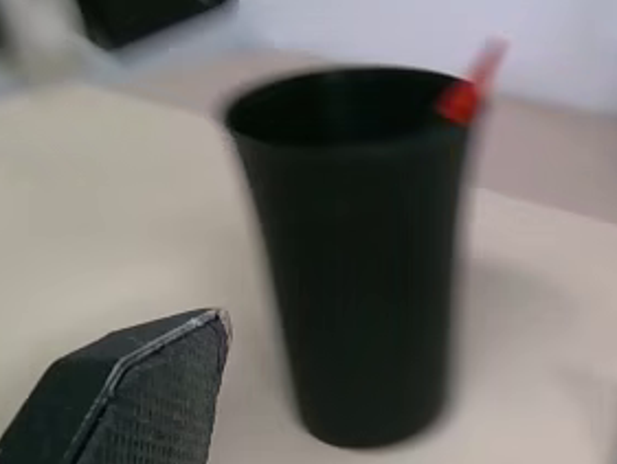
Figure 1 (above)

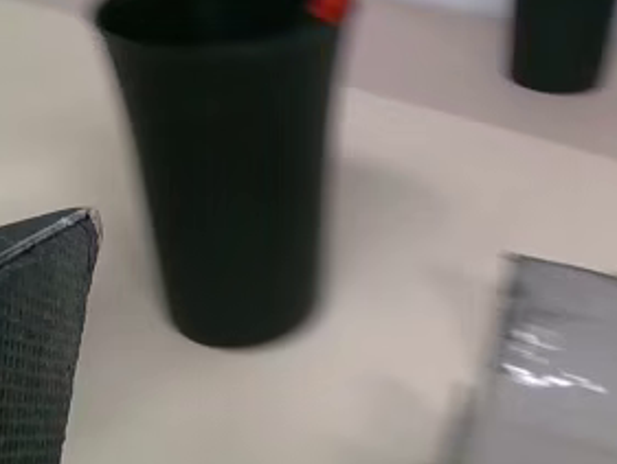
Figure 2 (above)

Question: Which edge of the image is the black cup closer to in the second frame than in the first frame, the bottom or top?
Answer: Top

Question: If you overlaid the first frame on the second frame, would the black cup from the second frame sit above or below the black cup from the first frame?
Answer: Above

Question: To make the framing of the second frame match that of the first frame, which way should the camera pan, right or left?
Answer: Left

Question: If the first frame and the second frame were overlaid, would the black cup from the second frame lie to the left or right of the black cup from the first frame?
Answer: Left

